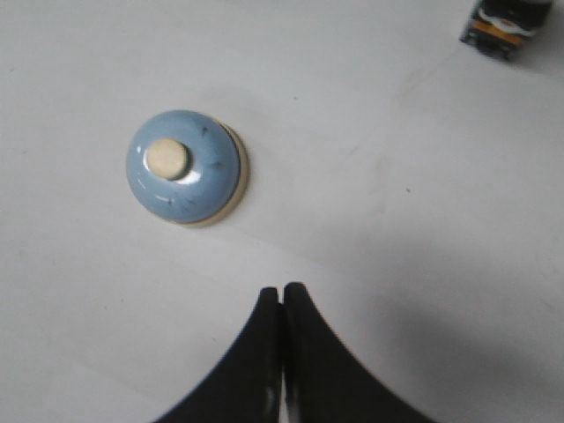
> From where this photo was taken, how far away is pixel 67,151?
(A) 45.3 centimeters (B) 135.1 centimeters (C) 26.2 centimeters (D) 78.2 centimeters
(C)
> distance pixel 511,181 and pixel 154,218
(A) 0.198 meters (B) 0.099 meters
(A)
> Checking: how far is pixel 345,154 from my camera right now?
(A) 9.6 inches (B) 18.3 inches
(A)
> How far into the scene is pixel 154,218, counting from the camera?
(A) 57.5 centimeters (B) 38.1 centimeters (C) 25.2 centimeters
(C)
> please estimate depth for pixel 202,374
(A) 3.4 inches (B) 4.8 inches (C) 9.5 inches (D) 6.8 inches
(C)
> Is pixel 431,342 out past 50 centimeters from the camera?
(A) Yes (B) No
(B)
